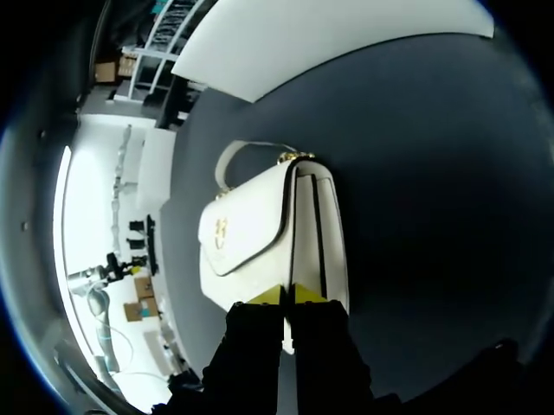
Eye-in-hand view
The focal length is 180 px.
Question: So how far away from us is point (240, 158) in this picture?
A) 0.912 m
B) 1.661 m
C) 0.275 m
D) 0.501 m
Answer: C

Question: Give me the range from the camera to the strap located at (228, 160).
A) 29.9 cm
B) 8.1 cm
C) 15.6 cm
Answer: A

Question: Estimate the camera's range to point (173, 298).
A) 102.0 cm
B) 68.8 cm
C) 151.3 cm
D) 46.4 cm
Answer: B

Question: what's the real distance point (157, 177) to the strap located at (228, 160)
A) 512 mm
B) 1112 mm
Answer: A

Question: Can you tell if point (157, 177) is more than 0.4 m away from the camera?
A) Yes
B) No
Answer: A

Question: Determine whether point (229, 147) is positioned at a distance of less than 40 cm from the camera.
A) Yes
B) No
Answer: A

